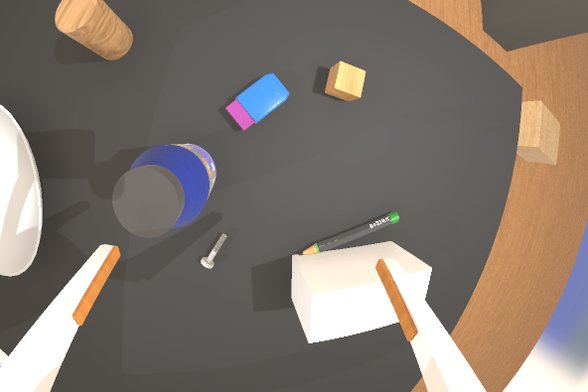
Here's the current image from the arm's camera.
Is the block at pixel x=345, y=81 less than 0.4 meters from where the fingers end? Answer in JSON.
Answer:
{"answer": true}
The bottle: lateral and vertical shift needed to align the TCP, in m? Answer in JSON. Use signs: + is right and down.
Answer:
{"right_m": -0.035, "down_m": -0.024}
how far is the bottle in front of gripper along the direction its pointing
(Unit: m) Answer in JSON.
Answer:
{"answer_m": 0.014}
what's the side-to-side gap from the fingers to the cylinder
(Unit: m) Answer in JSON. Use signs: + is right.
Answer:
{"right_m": -0.107}
